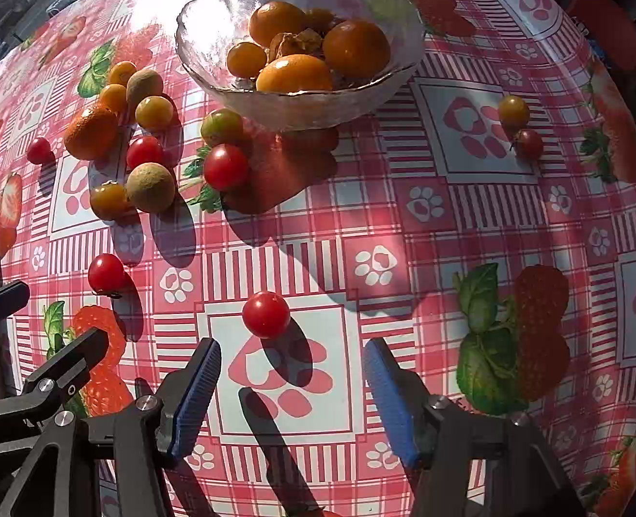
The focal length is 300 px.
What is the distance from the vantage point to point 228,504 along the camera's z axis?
11.9cm

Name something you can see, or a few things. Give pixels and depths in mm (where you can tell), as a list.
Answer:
- red checked tablecloth (466,228): 139 mm
- glass bowl (374,79)

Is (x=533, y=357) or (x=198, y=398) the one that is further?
(x=533, y=357)

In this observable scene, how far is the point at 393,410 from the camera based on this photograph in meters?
0.075

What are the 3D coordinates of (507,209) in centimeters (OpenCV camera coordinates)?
(10.6, -2.8, 13.9)

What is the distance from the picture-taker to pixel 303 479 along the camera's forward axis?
0.401 feet

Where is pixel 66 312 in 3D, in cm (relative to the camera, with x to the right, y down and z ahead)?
(-16.1, 3.4, 13.9)

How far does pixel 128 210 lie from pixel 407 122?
16.7 centimetres

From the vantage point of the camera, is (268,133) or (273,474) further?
(268,133)

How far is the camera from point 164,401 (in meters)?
0.068

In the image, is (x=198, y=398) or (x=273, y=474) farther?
(x=273, y=474)

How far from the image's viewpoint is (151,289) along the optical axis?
139 millimetres

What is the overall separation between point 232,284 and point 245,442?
0.266 ft

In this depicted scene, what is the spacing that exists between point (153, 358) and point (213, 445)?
5.6 centimetres

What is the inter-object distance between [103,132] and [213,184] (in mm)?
91

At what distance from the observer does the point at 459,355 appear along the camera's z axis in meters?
0.129

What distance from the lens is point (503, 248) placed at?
0.136m

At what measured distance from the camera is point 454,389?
12.7cm
